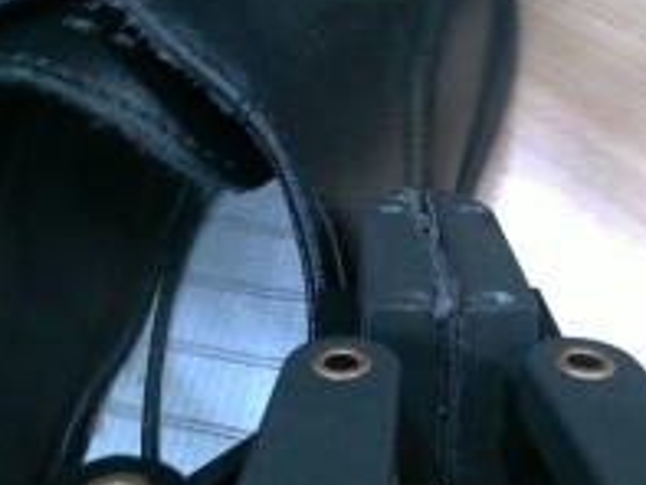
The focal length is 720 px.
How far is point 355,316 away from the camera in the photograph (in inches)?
3.54

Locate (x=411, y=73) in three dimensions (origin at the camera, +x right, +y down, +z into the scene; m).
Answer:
(0.020, -0.037, 0.155)

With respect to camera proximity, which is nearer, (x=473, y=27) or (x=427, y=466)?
(x=427, y=466)

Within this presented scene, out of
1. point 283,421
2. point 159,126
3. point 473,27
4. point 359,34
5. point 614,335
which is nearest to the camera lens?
point 283,421

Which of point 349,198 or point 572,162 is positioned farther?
point 572,162

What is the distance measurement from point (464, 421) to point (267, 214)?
0.118 metres

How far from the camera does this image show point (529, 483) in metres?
0.074

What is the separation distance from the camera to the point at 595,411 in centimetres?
6.4

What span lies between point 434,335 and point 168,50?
0.050 metres

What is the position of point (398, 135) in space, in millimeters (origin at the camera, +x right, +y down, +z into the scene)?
(15, -22, 143)

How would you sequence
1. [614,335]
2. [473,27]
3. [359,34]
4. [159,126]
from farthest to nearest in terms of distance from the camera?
[473,27] > [614,335] > [359,34] > [159,126]

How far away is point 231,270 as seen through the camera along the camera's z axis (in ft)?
0.627

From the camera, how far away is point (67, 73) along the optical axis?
0.095 m

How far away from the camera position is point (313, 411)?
0.216 feet

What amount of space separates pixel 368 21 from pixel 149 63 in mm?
58

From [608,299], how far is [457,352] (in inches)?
3.88

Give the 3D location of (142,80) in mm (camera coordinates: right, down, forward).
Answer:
(-24, -22, 96)

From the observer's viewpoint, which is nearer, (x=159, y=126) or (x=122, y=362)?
(x=159, y=126)

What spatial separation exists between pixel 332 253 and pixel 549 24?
0.127m

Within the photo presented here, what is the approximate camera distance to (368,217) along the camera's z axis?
0.337ft

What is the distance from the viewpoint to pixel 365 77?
0.434ft

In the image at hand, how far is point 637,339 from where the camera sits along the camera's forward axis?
15.9 centimetres

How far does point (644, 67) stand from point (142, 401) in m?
0.158
